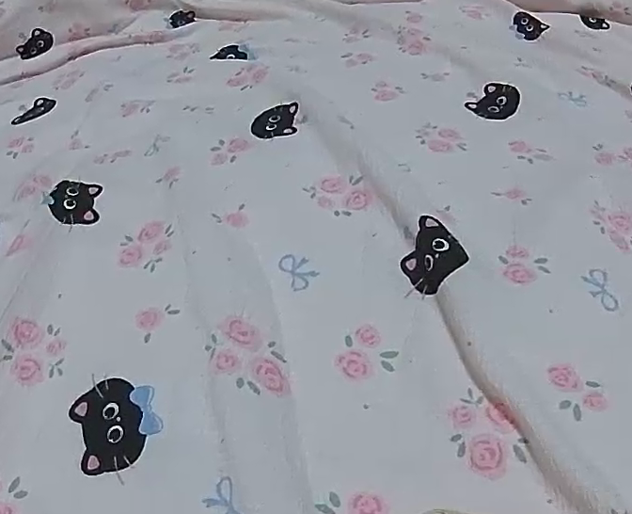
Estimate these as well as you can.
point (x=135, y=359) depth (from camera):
19 cm
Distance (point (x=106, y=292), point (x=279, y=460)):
10 cm
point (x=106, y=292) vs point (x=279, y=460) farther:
point (x=106, y=292)
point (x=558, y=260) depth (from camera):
21 cm
